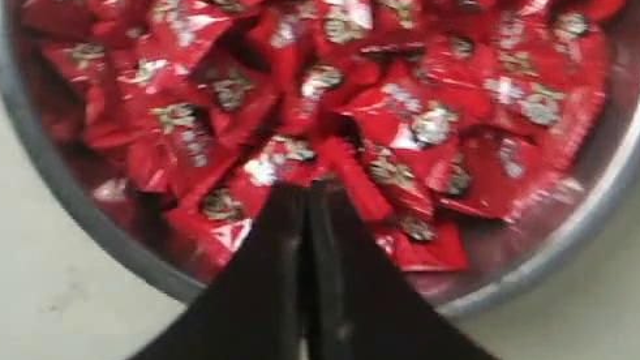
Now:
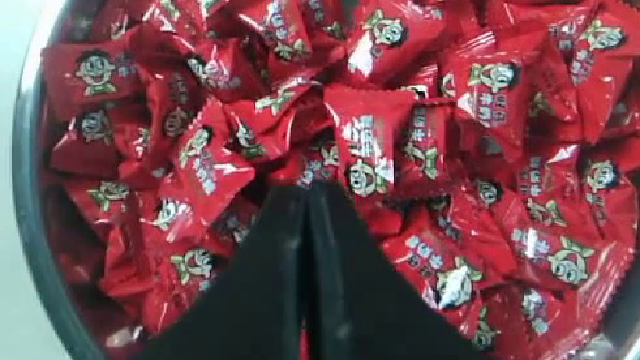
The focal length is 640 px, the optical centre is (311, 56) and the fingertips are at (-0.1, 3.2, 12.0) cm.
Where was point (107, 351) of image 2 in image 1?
[98, 202]
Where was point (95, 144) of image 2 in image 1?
[66, 3]
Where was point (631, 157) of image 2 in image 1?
[600, 7]
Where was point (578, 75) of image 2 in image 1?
out of view
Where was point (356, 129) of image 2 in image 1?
out of view
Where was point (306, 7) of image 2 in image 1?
out of view
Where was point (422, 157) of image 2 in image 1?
[398, 8]
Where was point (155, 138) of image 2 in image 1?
out of view
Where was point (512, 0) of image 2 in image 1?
out of view
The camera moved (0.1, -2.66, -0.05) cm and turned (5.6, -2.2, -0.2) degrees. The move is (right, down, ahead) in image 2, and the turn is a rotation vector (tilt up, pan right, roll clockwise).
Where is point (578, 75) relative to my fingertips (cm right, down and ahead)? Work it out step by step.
In image 1: out of view, so can't triangulate
Estimated depth ≈ 22.5 cm
Right of the camera = (x − centre x) × depth ÷ focal length = (578 − 311) × 22.5 ÷ 640 = 9.4 cm
Down from the camera = (y − centre y) × depth ÷ focal length = (75 − 56) × 22.5 ÷ 640 = 0.7 cm
Offset = (right, down, depth) − fingertips = (9.4, 0.7, 22.5) − (-0.1, 3.2, 12.0) = (9.5, -2.5, 10.5) cm
If I closed now, would that point be between the fingertips? no
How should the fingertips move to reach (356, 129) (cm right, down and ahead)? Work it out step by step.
In image 1: out of view, so can't triangulate
Estimated depth ≈ 21.3 cm
Right of the camera = (x − centre x) × depth ÷ focal length = (356 − 311) × 21.3 ÷ 640 = 1.5 cm
Down from the camera = (y − centre y) × depth ÷ focal length = (129 − 56) × 21.3 ÷ 640 = 2.4 cm
Offset = (right, down, depth) − fingertips = (1.5, 2.4, 21.3) − (-0.1, 3.2, 12.0) = (1.6, -0.8, 9.3) cm
If I closed now, would that point be between the fingertips? no
